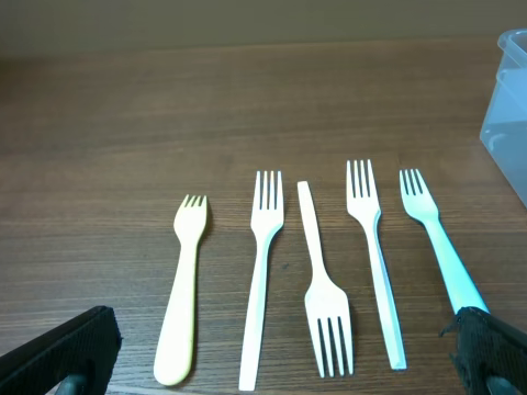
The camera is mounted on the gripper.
> Estimate the sideways and vertical offset of the pale utensil handle seen at (175, 346) from the gripper's line of sight. A rough figure will do.
left by 7 cm, down by 11 cm
> How far away is the white fork seen at (362, 201) from the hand's fingertips? A rough figure will do.
around 22 cm
> Is the gripper going to be short of the pale utensil handle seen at (175, 346) even after moving 5 cm in the direction it points? Answer yes or no.
yes
